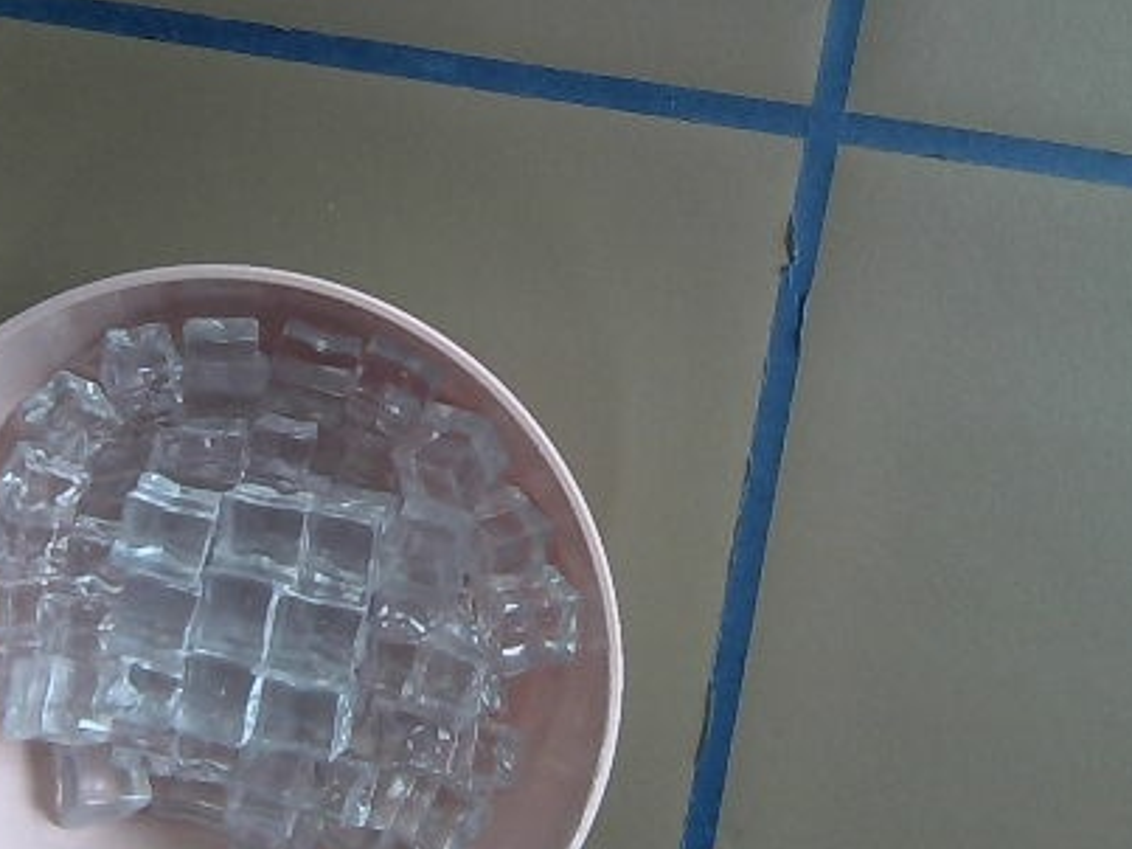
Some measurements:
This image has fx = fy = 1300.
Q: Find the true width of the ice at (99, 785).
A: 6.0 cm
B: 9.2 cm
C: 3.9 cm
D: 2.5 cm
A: D
